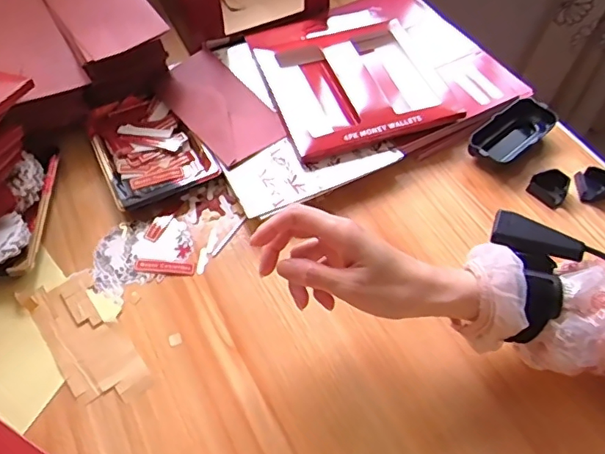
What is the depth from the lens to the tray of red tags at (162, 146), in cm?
60.3
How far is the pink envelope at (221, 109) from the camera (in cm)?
62.0
